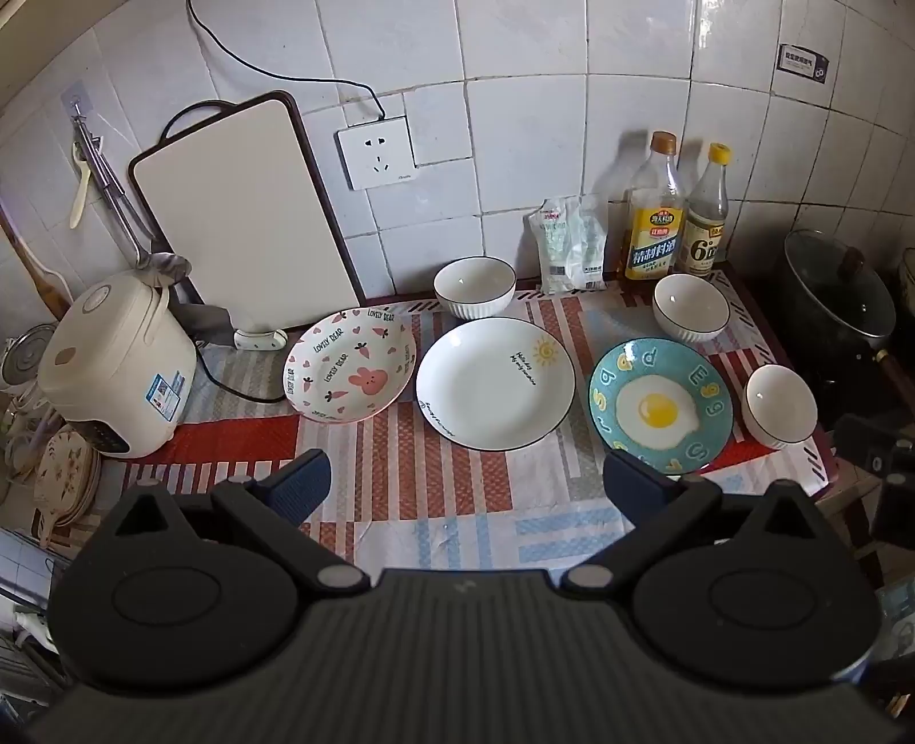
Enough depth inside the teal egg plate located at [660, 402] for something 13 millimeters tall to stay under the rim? yes
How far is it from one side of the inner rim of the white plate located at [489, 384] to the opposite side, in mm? roughly 187 millimeters
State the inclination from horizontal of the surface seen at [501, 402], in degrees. roughly 3 deg
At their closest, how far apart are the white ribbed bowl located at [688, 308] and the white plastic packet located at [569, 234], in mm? roughly 82 millimeters
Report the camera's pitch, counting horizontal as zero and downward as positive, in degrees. roughly 54 deg
